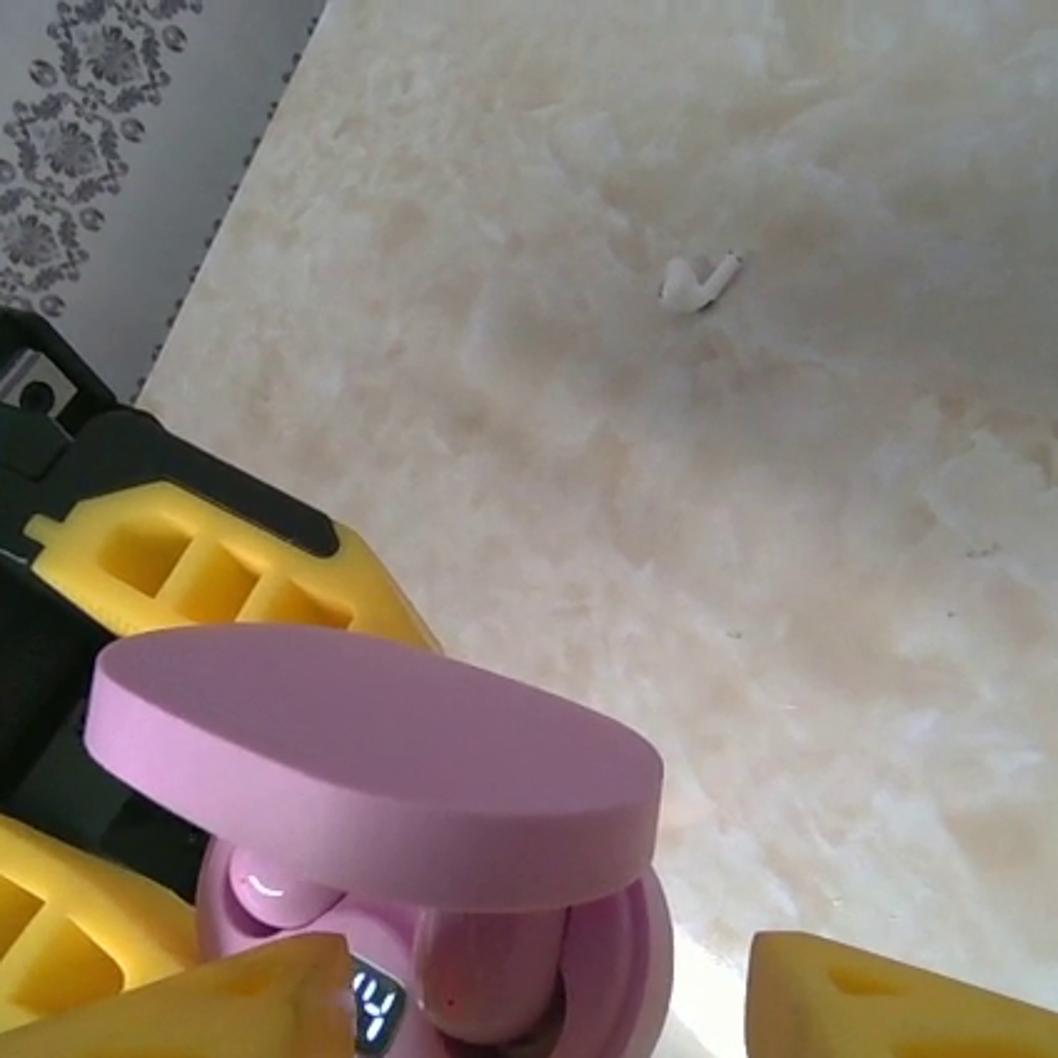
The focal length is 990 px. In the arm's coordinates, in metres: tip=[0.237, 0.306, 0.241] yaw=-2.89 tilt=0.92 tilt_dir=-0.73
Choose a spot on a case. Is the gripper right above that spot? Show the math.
Case: pixel (610, 999)
Going straight down, the gripper lands at: (554, 979)
Offset right in the picture ≈ 0.005 m
Offset up in the picture ≈ -0.002 m
Picture right, in the arm's axes = (cos(yaw), sin(yaw)) = (cos(-2.89), sin(-2.89)) = (-0.969, -0.249)
Picture up, in the arm's axes = (-sin(yaw), cos(yaw)) = (0.249, -0.969)
Move = offset right × picture right + offset up × picture up = 0.005 × (-0.969, -0.249) + (-0.002) × (0.249, -0.969) = (-0.005, 0.001) m
New position = tip + move = (0.237, 0.306) + (-0.005, 0.001) = (0.232, 0.307) m
Distance to move = √((-0.005)² + 0.001²) = 0.005 m
Lined up (within 0.02 m)? 0.005 < 0.02, so yes
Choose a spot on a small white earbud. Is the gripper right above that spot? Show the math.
Small white earbud: pixel (689, 285)
Going straight down, the gripper lands at: (554, 979)
Offset right in the picture ≈ -0.089 m (as if seen from straight overhead; perspective puts the point's pixel right of the landing spot)
Offset up in the picture ≈ 0.231 m
Picture right, in the arm's axes = (cos(yaw), sin(yaw)) = (cos(-2.89), sin(-2.89)) = (-0.969, -0.249)
Picture up, in the arm's axes = (-sin(yaw), cos(yaw)) = (0.249, -0.969)
Move = offset right × picture right + offset up × picture up = -0.089 × (-0.969, -0.249) + 0.231 × (0.249, -0.969) = (0.144, -0.202) m
New position = tip + move = (0.237, 0.306) + (0.144, -0.202) = (0.381, 0.104) m
Distance to move = √(0.144² + (-0.202)²) = 0.248 m
Lined up (within 0.02 m)? 0.248 ≥ 0.02, so no
